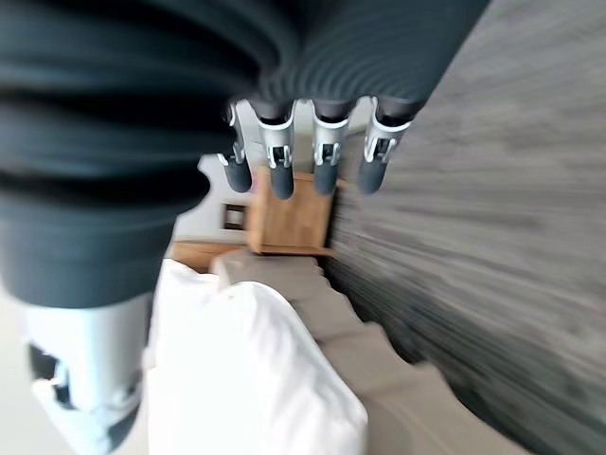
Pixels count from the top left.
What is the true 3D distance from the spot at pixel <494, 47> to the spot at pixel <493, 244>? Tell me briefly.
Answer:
Estimated: 48.3 cm.
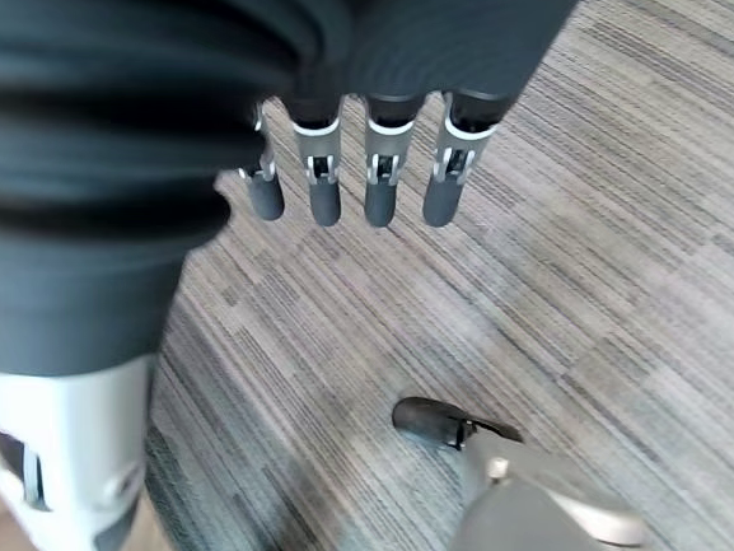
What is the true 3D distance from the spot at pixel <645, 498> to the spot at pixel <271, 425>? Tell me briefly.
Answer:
Estimated: 50.9 cm.
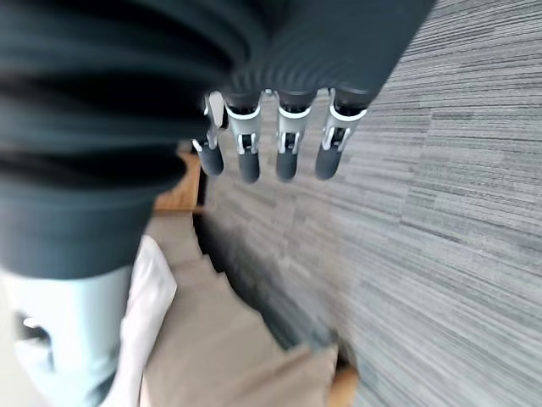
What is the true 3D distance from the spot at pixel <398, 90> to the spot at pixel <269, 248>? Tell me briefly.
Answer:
Estimated: 75.7 cm.
